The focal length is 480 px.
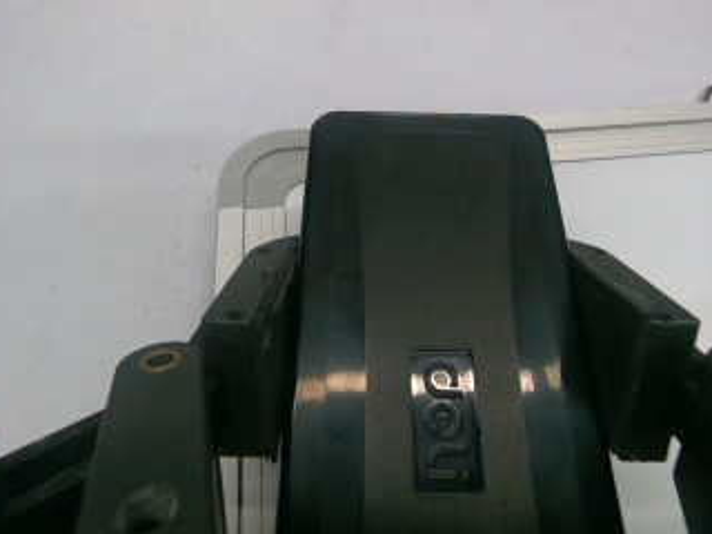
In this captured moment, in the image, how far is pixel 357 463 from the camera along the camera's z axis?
0.229 feet

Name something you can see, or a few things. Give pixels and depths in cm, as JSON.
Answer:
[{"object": "black eraser", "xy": [426, 243], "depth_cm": 8.8}]

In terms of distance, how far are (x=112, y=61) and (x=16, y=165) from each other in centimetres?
5.0

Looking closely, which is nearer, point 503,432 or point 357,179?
point 503,432

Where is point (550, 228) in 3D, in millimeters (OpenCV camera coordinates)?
(37, -7, 89)

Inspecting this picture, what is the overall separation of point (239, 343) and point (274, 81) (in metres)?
0.12

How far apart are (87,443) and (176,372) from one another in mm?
16

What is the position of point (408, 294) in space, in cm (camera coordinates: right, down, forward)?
(0.9, 0.5, 8.3)

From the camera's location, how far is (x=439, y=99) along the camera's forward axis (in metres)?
0.16

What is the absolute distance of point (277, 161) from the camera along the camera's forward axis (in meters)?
0.13

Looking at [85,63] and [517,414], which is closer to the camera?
[517,414]

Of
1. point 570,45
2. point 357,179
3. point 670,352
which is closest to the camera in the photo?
point 670,352

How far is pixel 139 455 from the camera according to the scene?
0.171 ft

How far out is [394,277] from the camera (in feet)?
0.28

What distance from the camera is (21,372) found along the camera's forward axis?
0.12m

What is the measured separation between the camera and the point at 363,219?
90mm

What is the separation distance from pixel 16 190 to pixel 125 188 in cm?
3.2

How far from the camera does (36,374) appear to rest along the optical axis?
0.12 meters
